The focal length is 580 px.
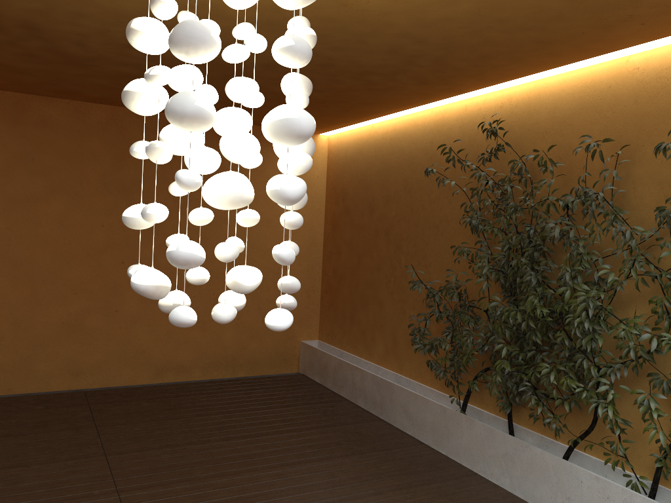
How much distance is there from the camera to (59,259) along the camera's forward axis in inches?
235

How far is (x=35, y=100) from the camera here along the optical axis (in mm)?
5788

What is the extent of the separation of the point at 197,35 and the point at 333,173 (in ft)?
18.6

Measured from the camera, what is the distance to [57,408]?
543cm

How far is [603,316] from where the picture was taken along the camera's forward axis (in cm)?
339

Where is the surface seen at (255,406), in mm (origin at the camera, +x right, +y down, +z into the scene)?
(-794, 1546, 5796)

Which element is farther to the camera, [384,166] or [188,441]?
[384,166]

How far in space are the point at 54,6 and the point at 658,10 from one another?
10.8ft

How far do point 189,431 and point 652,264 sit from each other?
3.80m

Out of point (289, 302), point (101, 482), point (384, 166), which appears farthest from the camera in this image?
point (384, 166)

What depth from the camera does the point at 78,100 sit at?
5939mm

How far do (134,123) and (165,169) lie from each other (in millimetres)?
581

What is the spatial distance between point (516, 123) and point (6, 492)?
4.41 meters

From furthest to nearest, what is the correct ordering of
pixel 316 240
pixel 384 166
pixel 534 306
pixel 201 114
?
pixel 316 240, pixel 384 166, pixel 534 306, pixel 201 114

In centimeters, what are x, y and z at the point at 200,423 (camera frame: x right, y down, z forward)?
(-122, 155, 522)

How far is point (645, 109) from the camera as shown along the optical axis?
356cm

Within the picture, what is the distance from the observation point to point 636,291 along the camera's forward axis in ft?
11.8

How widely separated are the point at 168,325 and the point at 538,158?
4.31 m

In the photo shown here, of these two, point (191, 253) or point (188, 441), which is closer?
point (191, 253)

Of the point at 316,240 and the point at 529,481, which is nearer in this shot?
the point at 529,481

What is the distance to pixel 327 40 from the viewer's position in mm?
3680

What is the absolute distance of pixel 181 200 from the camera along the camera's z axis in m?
6.51

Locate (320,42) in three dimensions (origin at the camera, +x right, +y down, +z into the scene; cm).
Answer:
(-10, -134, 374)
